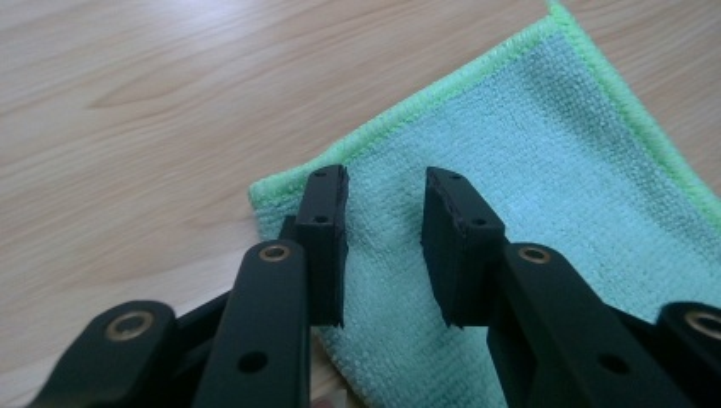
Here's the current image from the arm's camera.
camera proximity the spot at pixel x=456, y=266 vs the cloth @ x=510, y=160 ... The spot at pixel x=456, y=266
camera proximity the spot at pixel x=203, y=344 vs the spot at pixel x=497, y=211 ... The spot at pixel x=203, y=344
camera proximity the spot at pixel x=201, y=157 vs the spot at pixel x=504, y=342 ... The spot at pixel x=504, y=342
